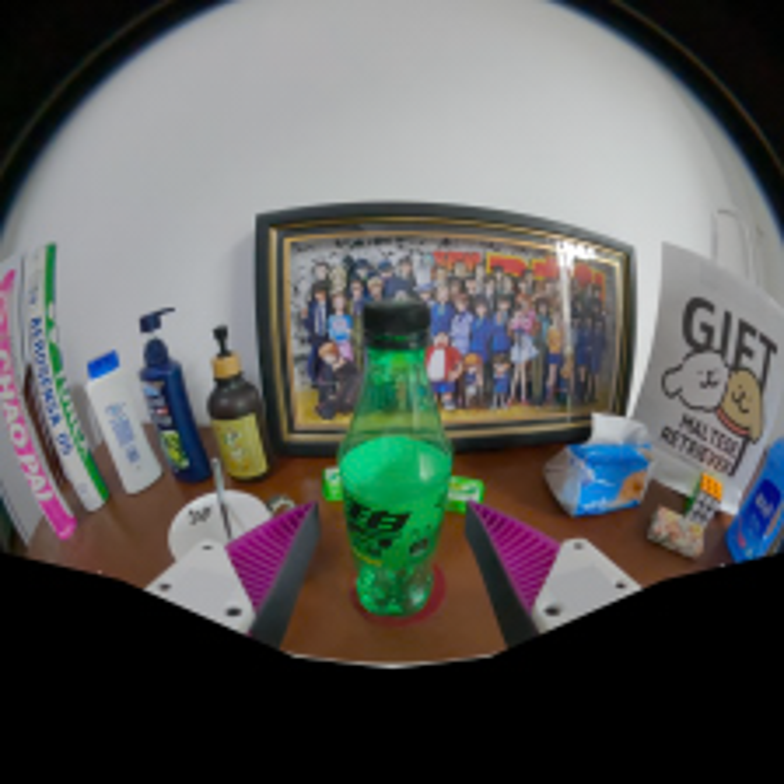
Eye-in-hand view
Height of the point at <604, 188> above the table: 18.8 inches
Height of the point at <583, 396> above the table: 3.1 inches
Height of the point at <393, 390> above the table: 8.4 inches
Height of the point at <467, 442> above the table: 0.9 inches
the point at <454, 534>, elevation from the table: 0.0 inches
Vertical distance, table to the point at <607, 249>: 13.1 inches
